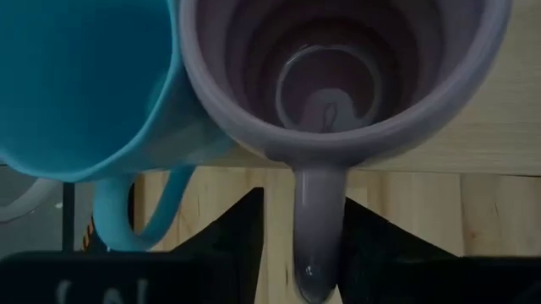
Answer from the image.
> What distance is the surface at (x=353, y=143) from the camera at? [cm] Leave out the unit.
6.7
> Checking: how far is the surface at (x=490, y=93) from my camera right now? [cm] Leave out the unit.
14.6
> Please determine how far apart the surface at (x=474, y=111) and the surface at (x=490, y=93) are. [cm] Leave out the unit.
1.2
